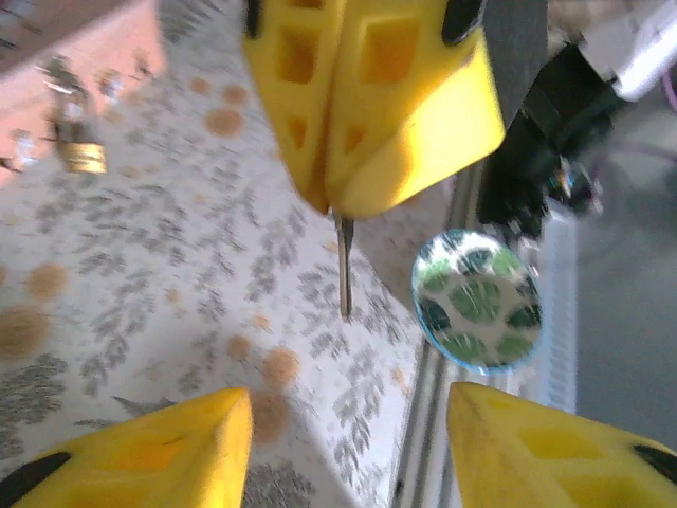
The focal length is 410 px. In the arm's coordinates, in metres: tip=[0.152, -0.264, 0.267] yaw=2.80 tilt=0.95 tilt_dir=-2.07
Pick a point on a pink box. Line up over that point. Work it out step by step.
Pink box: pixel (65, 32)
Going straight down, the gripper lands at: (282, 451)
Gap right in the image ≈ -0.198 m
Gap up in the image ≈ 0.302 m
Image right, in the arm's axes = (cos(yaw), sin(yaw)) = (cos(2.80), sin(2.80)) = (-0.942, 0.335)
Image up, in the arm's axes = (-sin(yaw), cos(yaw)) = (-0.335, -0.942)
Move = gap right · image right + gap up · image up = -0.198 · (-0.942, 0.335) + 0.302 · (-0.335, -0.942) = (0.085, -0.351) m
New position = tip + move = (0.152, -0.264) + (0.085, -0.351) = (0.237, -0.615) m
Length of the move = √(0.085² + (-0.351)²) = 0.361 m
Lined up before the move (within 0.02 m)? 0.361 ≥ 0.02, so no
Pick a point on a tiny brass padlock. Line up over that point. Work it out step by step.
Tiny brass padlock: pixel (79, 155)
Going straight down, the gripper lands at: (282, 451)
Gap right in the image ≈ -0.193 m
Gap up in the image ≈ 0.234 m
Image right, in the arm's axes = (cos(yaw), sin(yaw)) = (cos(2.80), sin(2.80)) = (-0.942, 0.335)
Image up, in the arm's axes = (-sin(yaw), cos(yaw)) = (-0.335, -0.942)
Move = gap right · image right + gap up · image up = -0.193 · (-0.942, 0.335) + 0.234 · (-0.335, -0.942) = (0.103, -0.285) m
New position = tip + move = (0.152, -0.264) + (0.103, -0.285) = (0.255, -0.549) m
Length of the move = √(0.103² + (-0.285)²) = 0.303 m
Lined up before the move (within 0.02 m)? 0.303 ≥ 0.02, so no
